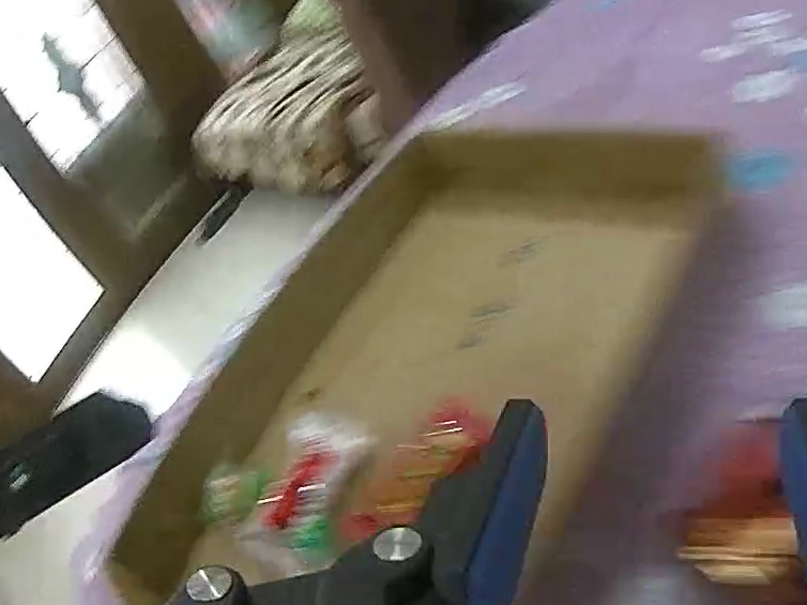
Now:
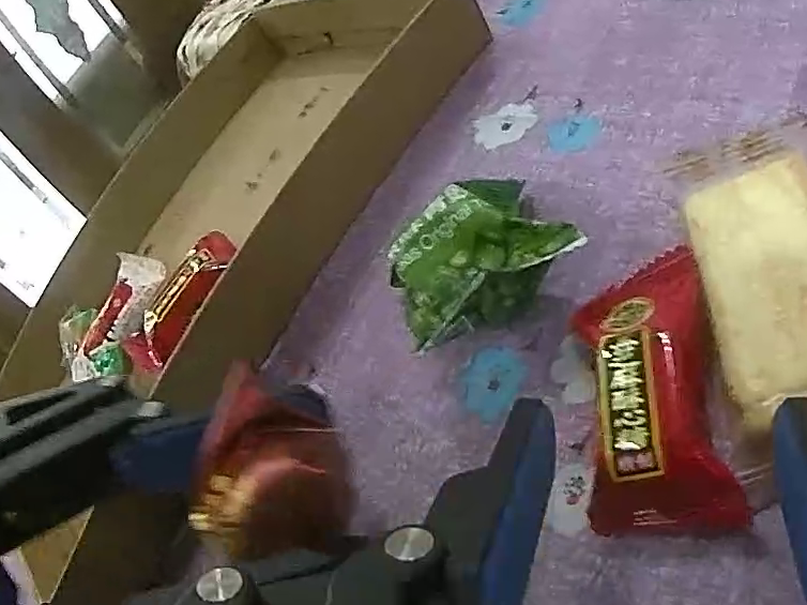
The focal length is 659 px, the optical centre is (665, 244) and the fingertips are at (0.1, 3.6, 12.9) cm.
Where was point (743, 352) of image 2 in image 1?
out of view
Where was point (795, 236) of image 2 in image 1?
out of view
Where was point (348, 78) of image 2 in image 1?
[574, 231]
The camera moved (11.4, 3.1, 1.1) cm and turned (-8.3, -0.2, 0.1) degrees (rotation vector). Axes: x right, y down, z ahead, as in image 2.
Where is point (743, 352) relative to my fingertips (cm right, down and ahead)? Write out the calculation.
Match in image 1: out of view, so can't triangulate
Depth by eye ≈ 13.9 cm
Right of the camera = (x - centre x) · depth / focal length = (743 - 665) · 13.9 / 659 = 1.6 cm
Down from the camera = (y - centre y) · depth / focal length = (352 - 244) · 13.9 / 659 = 2.3 cm
Offset = (right, down, depth) - fingertips = (1.6, 2.3, 13.9) - (0.1, 3.6, 12.9) = (1.5, -1.3, 1.0) cm
Would closing now pinch that exact spot? maybe
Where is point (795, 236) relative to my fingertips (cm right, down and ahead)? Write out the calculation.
Match in image 1: out of view, so can't triangulate
Depth by eye ≈ 15.3 cm
Right of the camera = (x - centre x) · depth / focal length = (795 - 665) · 15.3 / 659 = 3.0 cm
Down from the camera = (y - centre y) · depth / focal length = (236 - 244) · 15.3 / 659 = -0.2 cm
Offset = (right, down, depth) - fingertips = (3.0, -0.2, 15.3) - (0.1, 3.6, 12.9) = (2.9, -3.8, 2.4) cm
Would closing now pinch that exact spot? no
